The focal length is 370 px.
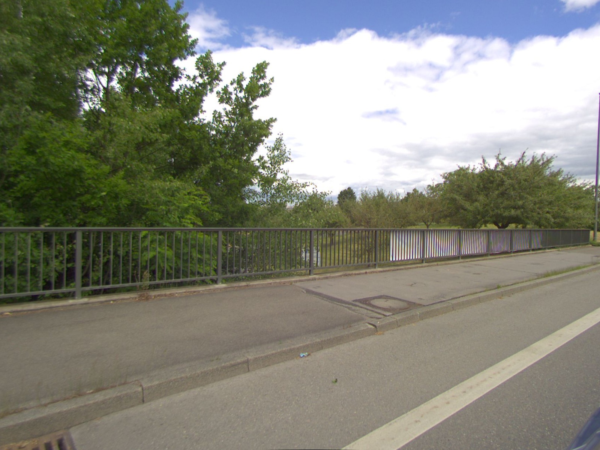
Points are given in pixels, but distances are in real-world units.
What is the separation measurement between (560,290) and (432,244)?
147 inches

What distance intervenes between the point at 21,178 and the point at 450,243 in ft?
36.8

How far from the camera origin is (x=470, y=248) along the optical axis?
1281 cm

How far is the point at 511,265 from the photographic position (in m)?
11.2

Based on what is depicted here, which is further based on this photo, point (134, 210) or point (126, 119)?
point (134, 210)

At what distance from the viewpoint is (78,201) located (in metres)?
6.23

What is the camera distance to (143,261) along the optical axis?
22.4 ft

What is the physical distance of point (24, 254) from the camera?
226 inches

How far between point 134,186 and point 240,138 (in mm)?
2465

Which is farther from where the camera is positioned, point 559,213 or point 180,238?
point 559,213

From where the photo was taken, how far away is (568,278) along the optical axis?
32.2 ft

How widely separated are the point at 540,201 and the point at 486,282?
20216 mm

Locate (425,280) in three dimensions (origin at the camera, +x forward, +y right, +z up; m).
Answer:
(8.14, 2.78, -1.18)

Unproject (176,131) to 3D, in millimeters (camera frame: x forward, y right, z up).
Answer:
(8809, -2898, 2123)

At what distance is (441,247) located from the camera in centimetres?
1165

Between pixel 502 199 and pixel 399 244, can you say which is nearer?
pixel 399 244

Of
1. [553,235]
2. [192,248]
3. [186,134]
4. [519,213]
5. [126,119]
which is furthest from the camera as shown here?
[519,213]

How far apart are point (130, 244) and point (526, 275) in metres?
9.33

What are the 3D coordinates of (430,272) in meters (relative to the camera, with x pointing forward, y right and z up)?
(9.20, 3.27, -1.15)

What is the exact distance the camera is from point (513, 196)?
24022 mm

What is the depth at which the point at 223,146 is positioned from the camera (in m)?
8.45

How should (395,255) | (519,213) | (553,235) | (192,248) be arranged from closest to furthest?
1. (192,248)
2. (395,255)
3. (553,235)
4. (519,213)

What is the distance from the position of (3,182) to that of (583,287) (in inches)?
486
